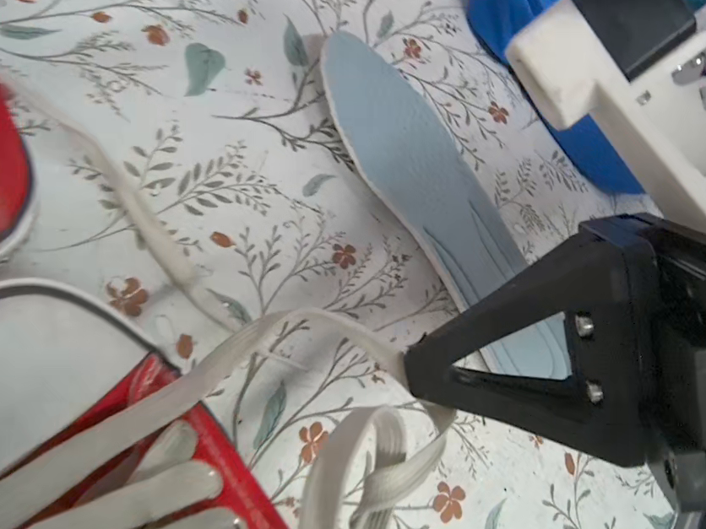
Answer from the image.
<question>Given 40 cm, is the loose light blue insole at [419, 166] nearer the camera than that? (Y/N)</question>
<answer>Y</answer>
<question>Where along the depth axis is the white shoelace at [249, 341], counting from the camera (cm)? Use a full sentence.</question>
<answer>The white shoelace at [249, 341] lies at roughly 22.1 cm from the camera.</answer>
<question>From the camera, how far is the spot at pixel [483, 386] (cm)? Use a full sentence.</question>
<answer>Seen from the camera, the spot at pixel [483, 386] lies at a depth of 19.0 cm.</answer>
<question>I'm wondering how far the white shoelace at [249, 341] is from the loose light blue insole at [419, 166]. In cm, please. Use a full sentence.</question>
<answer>A string stretched from the loose light blue insole at [419, 166] to the white shoelace at [249, 341] would measure 15.0 cm.</answer>
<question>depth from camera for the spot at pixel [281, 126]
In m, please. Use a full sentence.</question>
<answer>Relative to the camera, the spot at pixel [281, 126] sits at a depth of 0.302 m.</answer>
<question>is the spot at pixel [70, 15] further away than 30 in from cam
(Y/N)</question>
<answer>N</answer>
